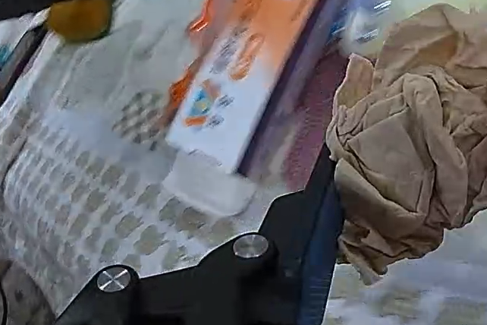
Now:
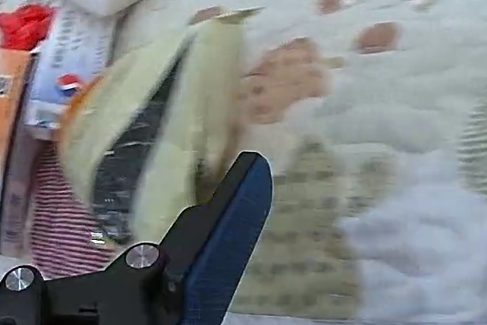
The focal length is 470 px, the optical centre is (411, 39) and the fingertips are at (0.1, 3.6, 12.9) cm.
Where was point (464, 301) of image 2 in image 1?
out of view
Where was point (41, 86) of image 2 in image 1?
out of view
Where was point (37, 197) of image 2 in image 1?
[302, 122]
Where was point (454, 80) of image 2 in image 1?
out of view
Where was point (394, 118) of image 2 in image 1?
out of view
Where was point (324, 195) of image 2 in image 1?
out of view
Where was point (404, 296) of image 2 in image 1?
out of view
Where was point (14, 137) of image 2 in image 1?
[303, 45]
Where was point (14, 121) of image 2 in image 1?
[304, 27]
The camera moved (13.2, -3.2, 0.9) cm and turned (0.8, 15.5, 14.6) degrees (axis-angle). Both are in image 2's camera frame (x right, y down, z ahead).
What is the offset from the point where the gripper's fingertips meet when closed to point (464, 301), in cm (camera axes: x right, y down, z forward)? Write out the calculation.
Match in image 1: out of view, so can't triangulate
Depth by eye ≈ 13.6 cm
Right of the camera ≈ 1.7 cm
Down from the camera ≈ 8.5 cm
From the fingertips = (right, down, depth) - fingertips = (1.7, 8.5, 13.6) - (0.1, 3.6, 12.9) = (1.6, 4.9, 0.7) cm
Between the fingers? no
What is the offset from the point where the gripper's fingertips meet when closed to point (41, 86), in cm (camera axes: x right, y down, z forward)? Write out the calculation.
Match in image 1: out of view, so can't triangulate
Depth by eye ≈ 21.9 cm
Right of the camera ≈ -22.6 cm
Down from the camera ≈ 2.8 cm
From the fingertips = (right, down, depth) - fingertips = (-22.6, 2.8, 21.9) - (0.1, 3.6, 12.9) = (-22.7, -0.8, 9.0) cm
Between the fingers? no
